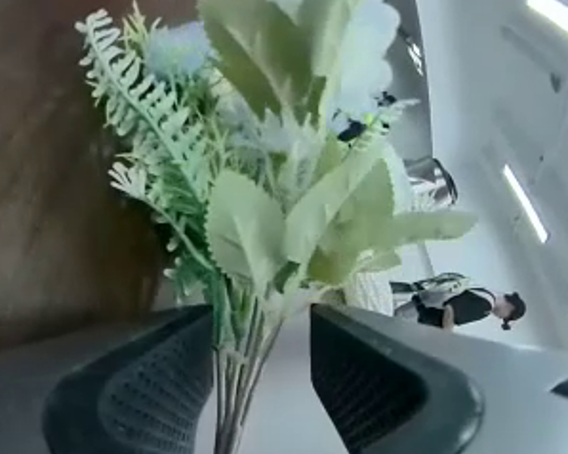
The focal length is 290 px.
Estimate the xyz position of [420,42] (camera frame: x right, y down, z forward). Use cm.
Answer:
(178.9, -223.6, 300.8)

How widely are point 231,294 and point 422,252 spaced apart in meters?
5.280

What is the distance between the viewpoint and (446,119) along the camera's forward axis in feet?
13.366

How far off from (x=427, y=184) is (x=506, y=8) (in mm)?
4083

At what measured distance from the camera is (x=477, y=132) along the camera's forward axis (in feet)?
14.098

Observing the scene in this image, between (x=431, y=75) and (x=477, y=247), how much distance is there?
2777mm

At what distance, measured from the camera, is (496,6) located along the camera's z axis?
2441 millimetres

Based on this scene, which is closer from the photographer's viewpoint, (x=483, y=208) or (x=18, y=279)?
(x=18, y=279)

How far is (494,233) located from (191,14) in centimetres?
536.5

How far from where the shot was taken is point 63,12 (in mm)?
72

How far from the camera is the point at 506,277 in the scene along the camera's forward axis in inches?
155.11

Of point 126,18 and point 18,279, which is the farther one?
point 126,18

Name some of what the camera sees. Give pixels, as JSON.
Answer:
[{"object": "flowers", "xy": [277, 142]}]

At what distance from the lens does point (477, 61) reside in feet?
10.417

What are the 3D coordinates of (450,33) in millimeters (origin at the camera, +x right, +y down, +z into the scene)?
(2179, -2315, 2859)

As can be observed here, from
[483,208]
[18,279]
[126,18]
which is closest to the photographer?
[18,279]

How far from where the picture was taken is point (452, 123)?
4.156 metres

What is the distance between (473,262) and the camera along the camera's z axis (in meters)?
4.265
